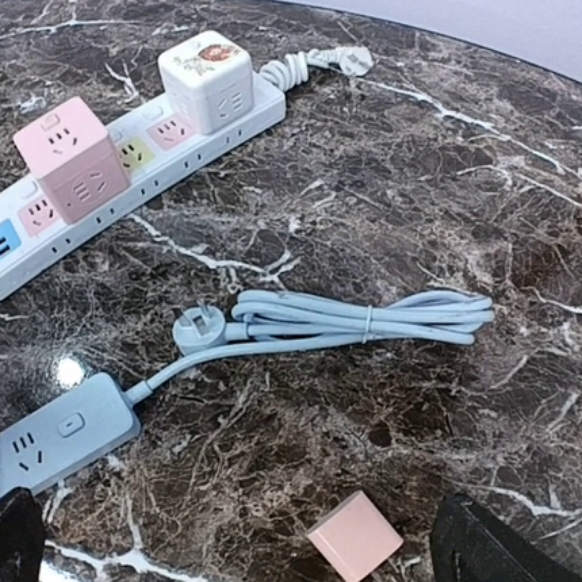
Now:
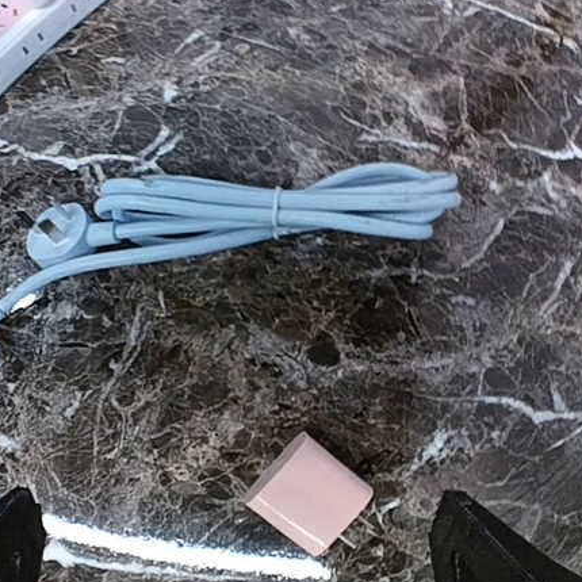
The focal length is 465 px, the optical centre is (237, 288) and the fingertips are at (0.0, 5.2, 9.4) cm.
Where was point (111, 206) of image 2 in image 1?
[245, 310]
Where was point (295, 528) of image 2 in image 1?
[340, 560]
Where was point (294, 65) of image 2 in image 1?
[387, 220]
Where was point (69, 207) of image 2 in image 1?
[212, 309]
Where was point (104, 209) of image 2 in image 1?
[240, 312]
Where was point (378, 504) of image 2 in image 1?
[403, 558]
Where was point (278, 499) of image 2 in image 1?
[332, 536]
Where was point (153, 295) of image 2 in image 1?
[262, 374]
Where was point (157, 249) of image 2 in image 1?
[273, 344]
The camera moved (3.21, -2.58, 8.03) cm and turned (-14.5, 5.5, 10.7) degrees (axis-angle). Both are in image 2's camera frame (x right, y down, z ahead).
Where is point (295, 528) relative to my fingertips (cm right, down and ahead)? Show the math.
Match in image 1: (340, 560)
Lens distortion: too large to triangulate
Depth by eye ≈ 18.5 cm
Right of the camera ≈ 2.6 cm
Down from the camera ≈ 10.6 cm
From the fingertips = (right, down, depth) - fingertips = (2.6, 10.6, 18.5) - (0.0, 5.2, 9.4) = (2.6, 5.4, 9.1) cm
Between the fingers? no
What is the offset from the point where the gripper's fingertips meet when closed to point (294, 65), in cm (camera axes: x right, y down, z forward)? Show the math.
Match in image 1: (387, 220)
Lens distortion: too large to triangulate
Depth by eye ≈ 25.5 cm
Right of the camera ≈ 3.4 cm
Down from the camera ≈ -13.3 cm
From the fingertips = (right, down, depth) - fingertips = (3.4, -13.3, 25.5) - (0.0, 5.2, 9.4) = (3.4, -18.5, 16.1) cm
Between the fingers? no
